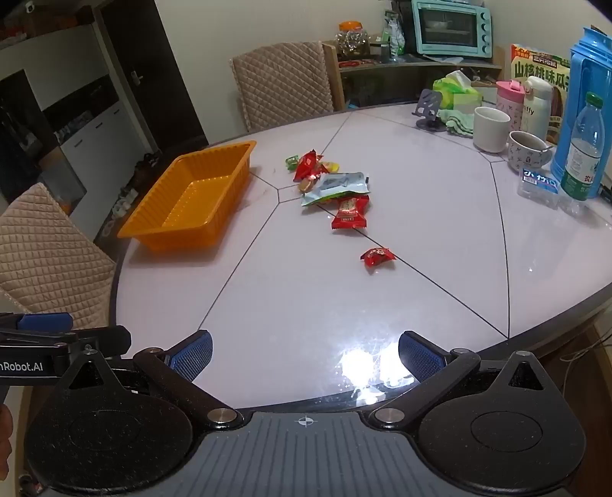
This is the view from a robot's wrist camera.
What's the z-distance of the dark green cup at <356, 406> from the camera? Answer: I don't see any dark green cup in this image.
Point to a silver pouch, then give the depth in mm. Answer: <339, 187>, 453 mm
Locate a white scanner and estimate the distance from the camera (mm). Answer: I don't see the white scanner anywhere in the frame.
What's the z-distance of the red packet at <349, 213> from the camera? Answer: 407 mm
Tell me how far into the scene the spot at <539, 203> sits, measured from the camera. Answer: 380 mm
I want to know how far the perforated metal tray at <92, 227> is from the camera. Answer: I can't find the perforated metal tray in this picture.
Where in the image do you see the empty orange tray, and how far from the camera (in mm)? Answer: <191, 199>, 582 mm
